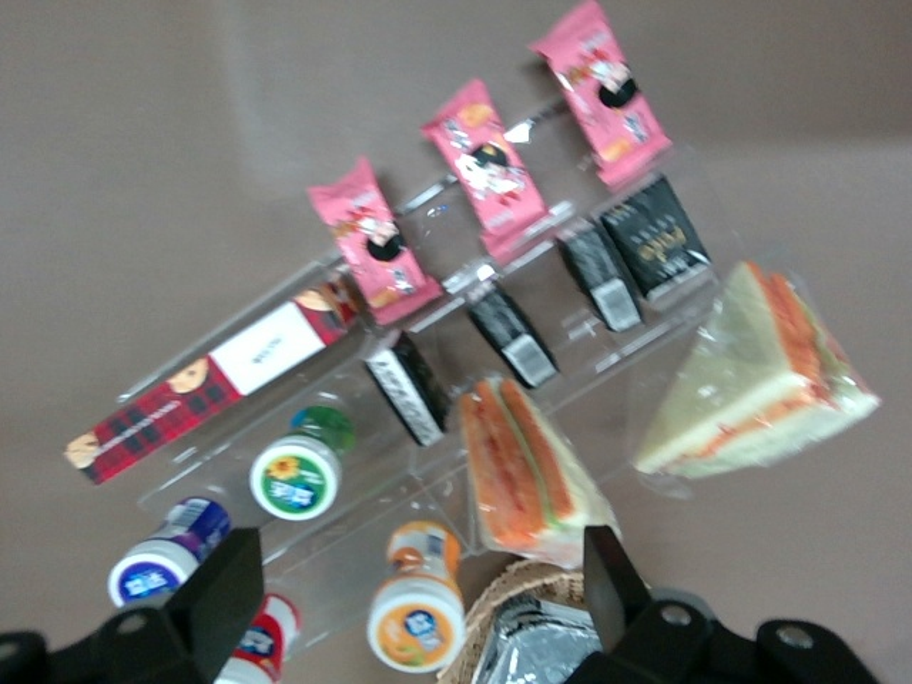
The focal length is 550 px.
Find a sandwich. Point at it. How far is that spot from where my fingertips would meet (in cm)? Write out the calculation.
Where the fingertips would meet: at (427, 531), depth ≈ 15.5 cm
Sandwich: at (767, 385), depth ≈ 27.0 cm
Ahead = object depth - fingertip depth = 27.0 - 15.5 = 11.5 cm
Right of the fingertips ≈ 16.0 cm
Down from the fingertips ≈ -3.2 cm
Total distance = √(ahead² + right² + down²) = √(11.5² + 16.0² + (-3.2)²) = 20.0 cm
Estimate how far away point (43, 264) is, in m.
0.50
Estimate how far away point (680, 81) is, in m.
0.47
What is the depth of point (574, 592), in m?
0.52
